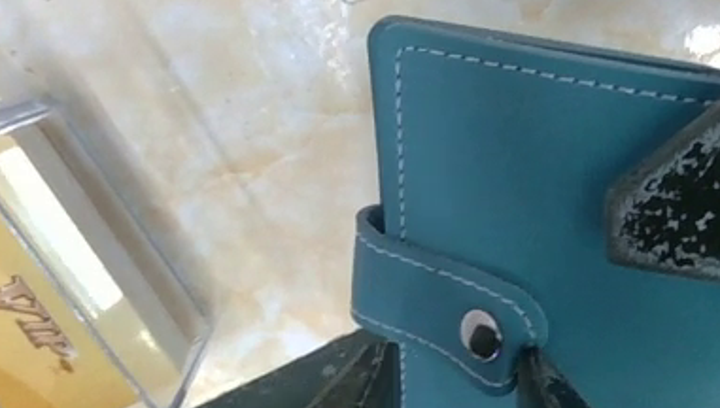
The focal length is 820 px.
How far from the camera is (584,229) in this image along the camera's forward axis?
12.6 centimetres

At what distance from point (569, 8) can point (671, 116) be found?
0.134 m

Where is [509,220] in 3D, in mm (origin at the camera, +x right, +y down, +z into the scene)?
(25, 3, 133)

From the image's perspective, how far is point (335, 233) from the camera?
266 mm

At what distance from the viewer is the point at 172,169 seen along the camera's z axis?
26.3cm

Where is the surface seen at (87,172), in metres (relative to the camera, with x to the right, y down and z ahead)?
(-0.083, -0.009, 0.264)

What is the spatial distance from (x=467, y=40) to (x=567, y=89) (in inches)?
0.69

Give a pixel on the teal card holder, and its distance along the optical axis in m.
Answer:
[581, 153], 0.123 m

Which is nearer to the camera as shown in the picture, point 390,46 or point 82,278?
point 390,46

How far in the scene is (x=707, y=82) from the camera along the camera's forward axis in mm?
112

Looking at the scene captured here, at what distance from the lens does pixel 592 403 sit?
135 millimetres

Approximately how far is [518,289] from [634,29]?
0.447ft

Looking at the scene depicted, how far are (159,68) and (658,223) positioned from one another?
179mm

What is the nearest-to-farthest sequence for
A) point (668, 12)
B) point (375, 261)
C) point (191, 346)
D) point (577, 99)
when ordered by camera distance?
point (577, 99) < point (375, 261) < point (668, 12) < point (191, 346)

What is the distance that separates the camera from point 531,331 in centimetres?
13.4

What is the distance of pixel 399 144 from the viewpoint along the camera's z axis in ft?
0.457

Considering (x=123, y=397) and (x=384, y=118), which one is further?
(x=123, y=397)

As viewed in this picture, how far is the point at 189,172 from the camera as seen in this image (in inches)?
10.38
